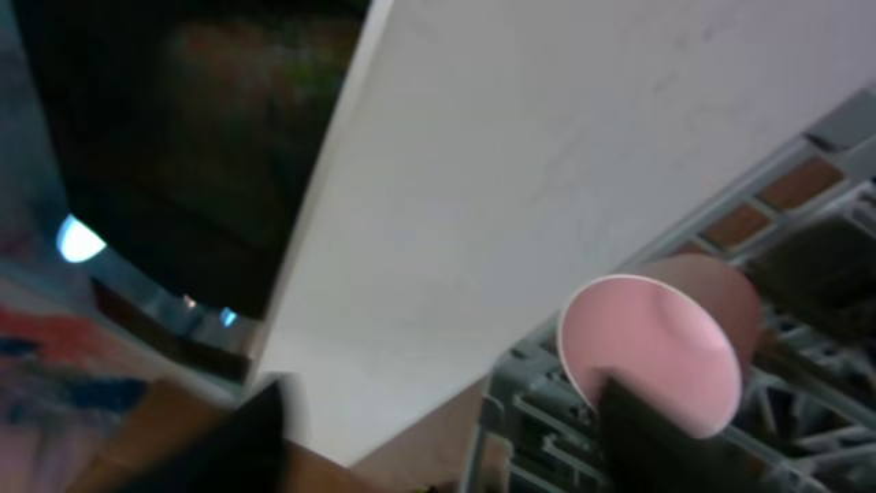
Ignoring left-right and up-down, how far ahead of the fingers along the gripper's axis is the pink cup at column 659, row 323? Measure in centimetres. 11.7
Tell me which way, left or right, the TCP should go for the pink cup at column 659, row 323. right
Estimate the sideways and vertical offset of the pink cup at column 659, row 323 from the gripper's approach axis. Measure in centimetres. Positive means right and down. [11.4, 5.9]
